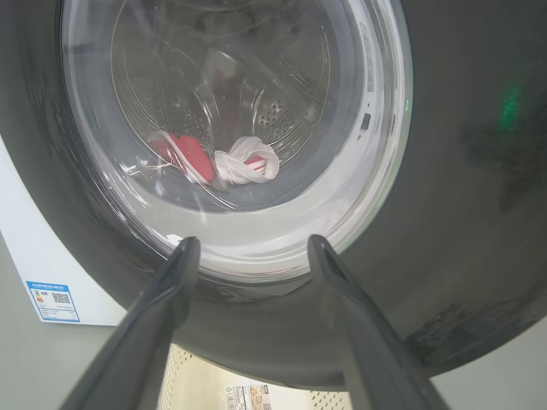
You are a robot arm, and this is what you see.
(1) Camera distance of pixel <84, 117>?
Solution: 31.4 centimeters
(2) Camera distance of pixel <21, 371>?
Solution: 43.8 centimeters
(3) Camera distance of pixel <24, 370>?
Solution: 44.0 centimeters
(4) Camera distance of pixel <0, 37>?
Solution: 21.5 centimeters
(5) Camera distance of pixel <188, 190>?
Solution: 41.4 centimeters
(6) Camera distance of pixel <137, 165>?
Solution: 38.4 centimeters
